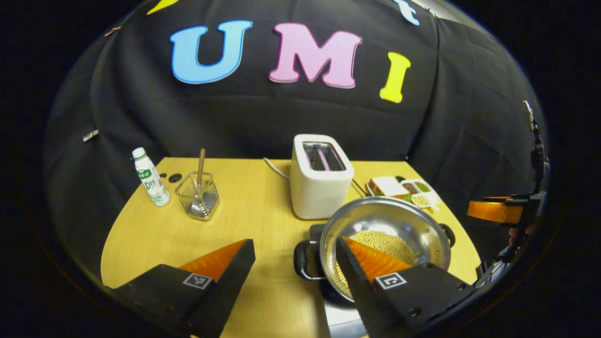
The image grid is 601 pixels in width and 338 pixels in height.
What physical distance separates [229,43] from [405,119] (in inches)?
36.29

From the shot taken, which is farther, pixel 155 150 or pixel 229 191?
pixel 155 150

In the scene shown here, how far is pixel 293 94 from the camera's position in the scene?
614 millimetres

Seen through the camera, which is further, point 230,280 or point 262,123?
point 262,123

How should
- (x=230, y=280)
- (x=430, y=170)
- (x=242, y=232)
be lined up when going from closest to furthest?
(x=230, y=280), (x=242, y=232), (x=430, y=170)

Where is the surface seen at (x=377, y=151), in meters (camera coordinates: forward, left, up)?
(0.843, -0.415, 0.104)

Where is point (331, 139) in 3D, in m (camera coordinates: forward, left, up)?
(0.473, -0.090, 0.094)

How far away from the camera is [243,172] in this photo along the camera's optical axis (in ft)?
1.902

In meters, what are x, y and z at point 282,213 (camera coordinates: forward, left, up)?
(0.433, 0.047, -0.134)

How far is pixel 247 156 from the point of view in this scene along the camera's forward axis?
0.740m

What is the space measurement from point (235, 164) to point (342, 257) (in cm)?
57.8

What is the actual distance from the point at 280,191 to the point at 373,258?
1.395ft

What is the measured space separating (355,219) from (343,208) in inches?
2.03

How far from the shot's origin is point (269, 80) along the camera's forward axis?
1.848ft

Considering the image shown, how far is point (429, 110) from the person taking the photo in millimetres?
735

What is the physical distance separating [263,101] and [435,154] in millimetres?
992

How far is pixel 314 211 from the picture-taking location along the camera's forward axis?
1.301 feet

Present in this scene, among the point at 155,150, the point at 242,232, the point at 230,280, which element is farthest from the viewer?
the point at 155,150

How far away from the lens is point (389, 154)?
87.1cm

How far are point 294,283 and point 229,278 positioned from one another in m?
0.260

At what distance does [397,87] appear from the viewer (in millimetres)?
643

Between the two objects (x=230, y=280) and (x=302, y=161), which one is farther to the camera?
(x=302, y=161)

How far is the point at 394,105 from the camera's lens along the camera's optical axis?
0.700m
